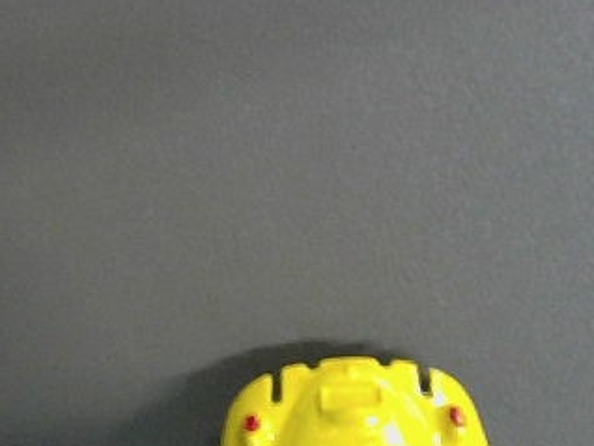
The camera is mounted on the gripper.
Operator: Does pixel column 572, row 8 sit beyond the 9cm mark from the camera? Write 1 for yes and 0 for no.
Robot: 1
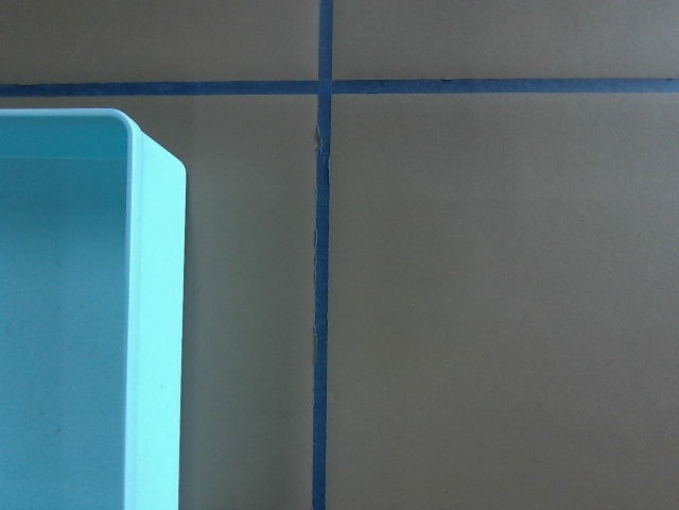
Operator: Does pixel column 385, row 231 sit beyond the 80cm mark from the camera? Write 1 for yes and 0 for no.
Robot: 0
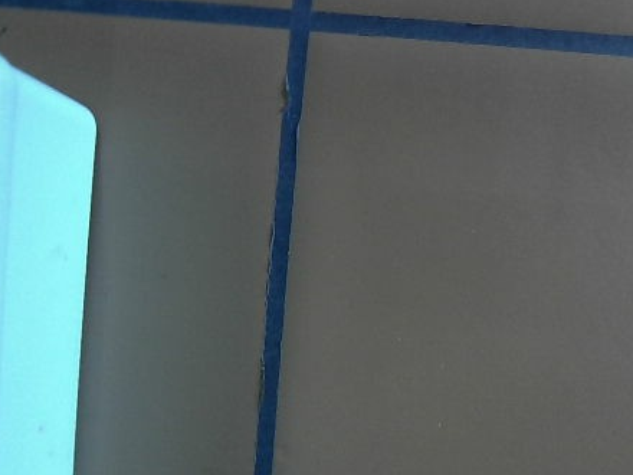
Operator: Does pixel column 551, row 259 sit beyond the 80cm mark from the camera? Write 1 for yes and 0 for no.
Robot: 0
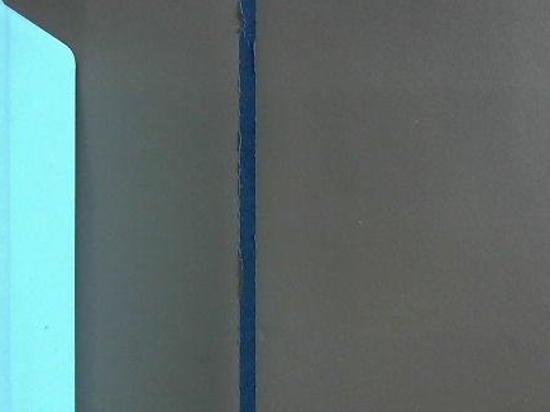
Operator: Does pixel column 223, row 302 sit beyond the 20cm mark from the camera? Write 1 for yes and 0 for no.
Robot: 1
